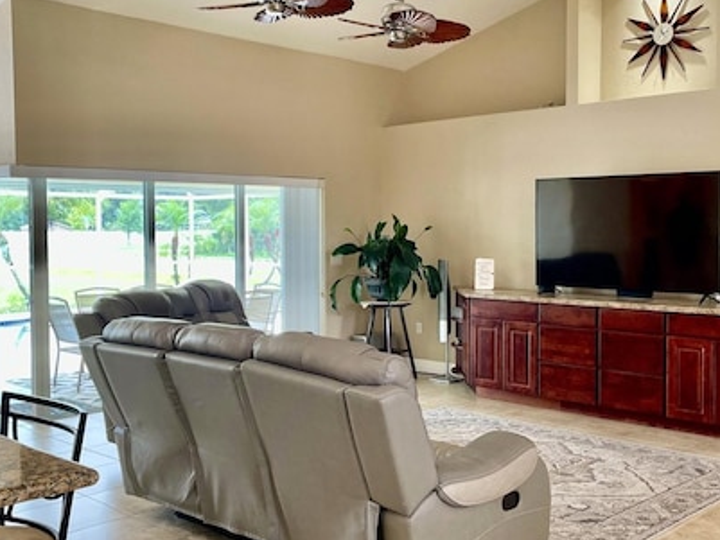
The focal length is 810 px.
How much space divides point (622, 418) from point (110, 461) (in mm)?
3827

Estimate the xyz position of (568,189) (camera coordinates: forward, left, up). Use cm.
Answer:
(679, -175, 68)

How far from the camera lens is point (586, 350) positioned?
644 cm

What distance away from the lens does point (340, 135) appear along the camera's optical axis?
841 cm

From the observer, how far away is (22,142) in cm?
605

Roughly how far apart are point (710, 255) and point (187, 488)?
13.5 feet

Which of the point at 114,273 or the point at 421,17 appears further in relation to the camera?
the point at 114,273

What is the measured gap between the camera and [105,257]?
22.2 ft

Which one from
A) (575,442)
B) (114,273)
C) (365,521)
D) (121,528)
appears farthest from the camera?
(114,273)

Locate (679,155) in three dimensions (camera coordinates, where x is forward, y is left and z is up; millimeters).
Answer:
(6393, -2541, 913)

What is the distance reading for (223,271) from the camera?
7568 mm

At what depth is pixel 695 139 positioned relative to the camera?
630 centimetres

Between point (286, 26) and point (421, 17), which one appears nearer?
point (421, 17)

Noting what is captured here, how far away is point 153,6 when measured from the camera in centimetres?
657

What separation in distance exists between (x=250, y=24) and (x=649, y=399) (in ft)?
15.1

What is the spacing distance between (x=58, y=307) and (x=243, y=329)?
3.44 metres

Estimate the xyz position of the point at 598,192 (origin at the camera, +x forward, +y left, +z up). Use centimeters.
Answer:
(658, -195, 63)

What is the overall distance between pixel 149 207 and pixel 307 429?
4316 mm

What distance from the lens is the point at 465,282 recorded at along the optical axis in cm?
816

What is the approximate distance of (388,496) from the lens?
294cm

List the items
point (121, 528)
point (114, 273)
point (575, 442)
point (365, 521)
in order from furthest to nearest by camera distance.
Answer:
1. point (114, 273)
2. point (575, 442)
3. point (121, 528)
4. point (365, 521)

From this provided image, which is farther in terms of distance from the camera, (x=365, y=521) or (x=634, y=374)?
(x=634, y=374)

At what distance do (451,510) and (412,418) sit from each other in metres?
0.42
